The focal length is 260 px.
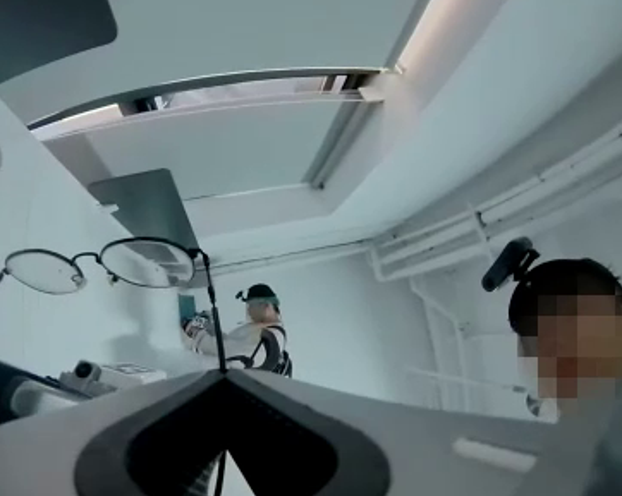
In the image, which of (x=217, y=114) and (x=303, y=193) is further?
(x=303, y=193)

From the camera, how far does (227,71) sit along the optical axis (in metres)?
0.583

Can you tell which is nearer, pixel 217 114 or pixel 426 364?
pixel 217 114

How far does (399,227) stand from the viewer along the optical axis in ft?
8.596

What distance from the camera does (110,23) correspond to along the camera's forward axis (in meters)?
0.213

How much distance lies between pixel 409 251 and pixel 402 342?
3.562 ft

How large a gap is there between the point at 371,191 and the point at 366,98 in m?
0.540

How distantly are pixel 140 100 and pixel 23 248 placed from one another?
2.036 ft

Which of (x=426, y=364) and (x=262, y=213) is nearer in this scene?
(x=262, y=213)

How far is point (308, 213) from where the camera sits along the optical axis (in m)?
1.524

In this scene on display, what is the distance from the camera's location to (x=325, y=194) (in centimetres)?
153.9

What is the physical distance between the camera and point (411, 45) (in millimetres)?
713

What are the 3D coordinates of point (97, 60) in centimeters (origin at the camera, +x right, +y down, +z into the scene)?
(-44.3, -44.3, 37.4)

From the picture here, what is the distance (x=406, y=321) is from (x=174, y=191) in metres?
2.899

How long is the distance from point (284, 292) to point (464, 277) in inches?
68.22

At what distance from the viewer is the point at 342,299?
111.47 inches

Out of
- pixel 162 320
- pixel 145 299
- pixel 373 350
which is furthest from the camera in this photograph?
pixel 373 350

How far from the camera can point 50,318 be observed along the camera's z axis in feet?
1.035

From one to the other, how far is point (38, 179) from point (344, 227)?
1.872 metres

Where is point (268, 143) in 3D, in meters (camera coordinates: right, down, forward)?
(-0.158, -0.439, 1.037)

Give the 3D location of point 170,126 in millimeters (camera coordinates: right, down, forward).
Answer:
(-448, -426, 739)

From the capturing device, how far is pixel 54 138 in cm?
53.1

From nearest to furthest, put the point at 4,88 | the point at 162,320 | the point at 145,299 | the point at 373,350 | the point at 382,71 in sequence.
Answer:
1. the point at 4,88
2. the point at 382,71
3. the point at 145,299
4. the point at 162,320
5. the point at 373,350
